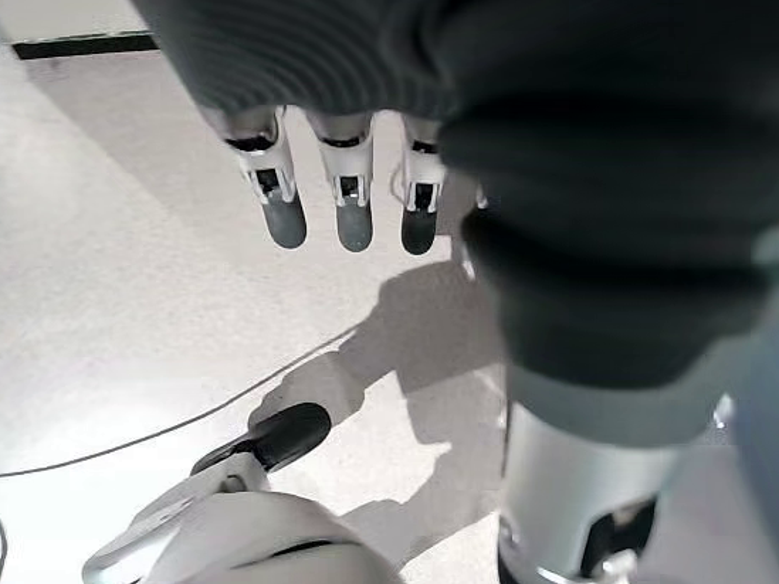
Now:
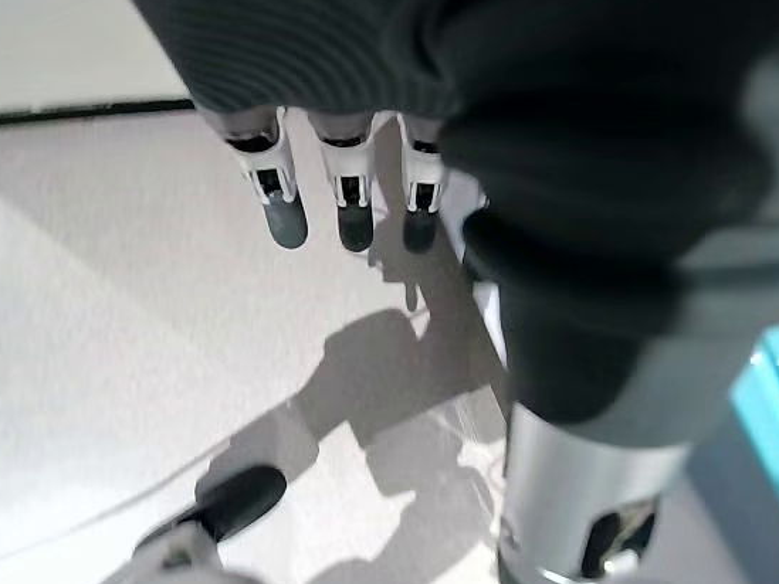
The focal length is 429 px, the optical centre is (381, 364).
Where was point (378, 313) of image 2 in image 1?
[432, 266]
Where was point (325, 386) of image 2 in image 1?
[374, 336]
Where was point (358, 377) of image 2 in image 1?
[407, 330]
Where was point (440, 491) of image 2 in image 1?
[479, 448]
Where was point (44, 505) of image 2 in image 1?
[114, 421]
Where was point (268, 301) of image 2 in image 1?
[325, 246]
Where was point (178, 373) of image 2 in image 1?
[236, 311]
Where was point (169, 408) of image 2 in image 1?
[227, 344]
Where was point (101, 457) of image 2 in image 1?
[164, 383]
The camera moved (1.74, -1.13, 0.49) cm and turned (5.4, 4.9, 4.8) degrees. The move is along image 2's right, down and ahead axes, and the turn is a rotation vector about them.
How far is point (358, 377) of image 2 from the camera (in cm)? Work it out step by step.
Match in image 1: (407, 330)
Lens distortion: small
Without the rotation = (407, 330) rotated by (-5.4, -4.9, -4.8) degrees = (369, 370)
Disparity in x = 369 - 358 = 11 px
Pixels from centre = 369 - 381 = -12 px
Depth = (focal length · move right - pixels from centre · move ahead) / disparity = (429 · 1.74 - (-12) · 0.49) / 11 = (746.46 - (-5.88)) / 11 = 752.34 / 11 = 68.4 cm
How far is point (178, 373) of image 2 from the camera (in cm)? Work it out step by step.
Match in image 1: (236, 311)
Lens distortion: small
Without the rotation = (236, 311) rotated by (-5.4, -4.9, -4.8) degrees = (192, 365)
Disparity in x = 192 - 178 = 14 px
Pixels from centre = 192 - 381 = -189 px
Depth = (focal length · move right - pixels from centre · move ahead) / disparity = (429 · 1.74 - (-189) · 0.49) / 14 = (746.46 - (-92.61)) / 14 = 839.07 / 14 = 59.9 cm
